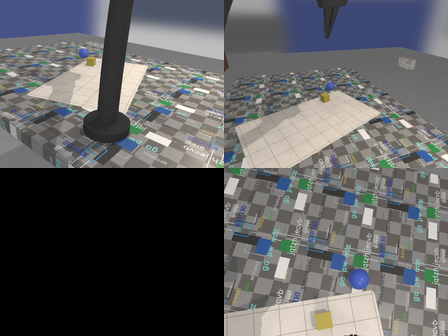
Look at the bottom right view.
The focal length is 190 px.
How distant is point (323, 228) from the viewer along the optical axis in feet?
1.44

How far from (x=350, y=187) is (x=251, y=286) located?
32.3 cm

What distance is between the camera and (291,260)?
40.9 centimetres

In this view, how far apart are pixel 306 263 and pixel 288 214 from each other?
0.401 ft

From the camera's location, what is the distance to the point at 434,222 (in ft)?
1.56

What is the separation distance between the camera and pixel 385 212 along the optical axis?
47.0cm

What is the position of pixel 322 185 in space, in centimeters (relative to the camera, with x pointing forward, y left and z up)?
(47.3, 3.4, 16.3)

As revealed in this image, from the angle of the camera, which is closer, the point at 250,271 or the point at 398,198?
the point at 250,271

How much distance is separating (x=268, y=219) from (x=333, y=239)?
15.3 centimetres

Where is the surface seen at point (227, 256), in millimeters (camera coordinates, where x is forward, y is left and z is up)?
(397, 224, -10)

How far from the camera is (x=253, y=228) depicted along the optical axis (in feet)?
1.38

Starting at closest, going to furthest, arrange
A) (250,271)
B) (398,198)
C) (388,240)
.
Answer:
(250,271), (388,240), (398,198)

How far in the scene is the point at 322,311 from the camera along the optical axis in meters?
0.39

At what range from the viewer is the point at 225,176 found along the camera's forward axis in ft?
1.48

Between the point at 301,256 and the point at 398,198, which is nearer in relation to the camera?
the point at 301,256

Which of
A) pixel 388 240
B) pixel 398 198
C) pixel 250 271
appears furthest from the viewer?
pixel 398 198

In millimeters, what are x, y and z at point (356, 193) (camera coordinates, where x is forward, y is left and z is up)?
(477, -51, 145)

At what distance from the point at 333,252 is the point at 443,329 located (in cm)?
28.0

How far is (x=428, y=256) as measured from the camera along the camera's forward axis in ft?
1.47

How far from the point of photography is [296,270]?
40.4 centimetres

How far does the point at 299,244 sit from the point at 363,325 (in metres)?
0.21
